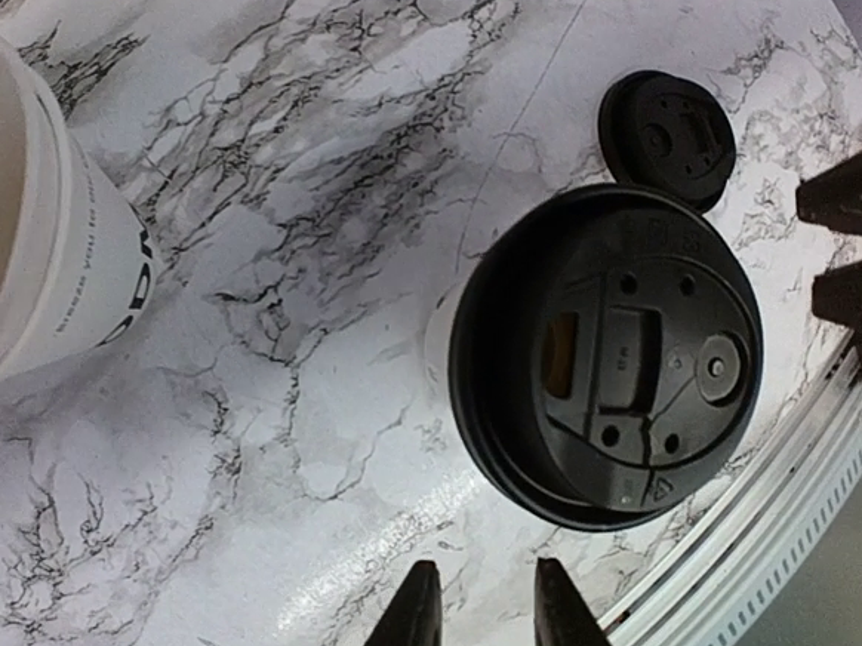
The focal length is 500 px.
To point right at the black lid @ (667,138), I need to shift 9.6 cm right and 7.4 cm up.
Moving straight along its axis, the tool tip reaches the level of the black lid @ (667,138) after 19.8 cm.
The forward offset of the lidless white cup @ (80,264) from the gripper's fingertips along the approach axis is 3.0 cm.
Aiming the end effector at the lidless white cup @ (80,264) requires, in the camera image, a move up.
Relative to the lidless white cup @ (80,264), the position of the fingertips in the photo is lower.
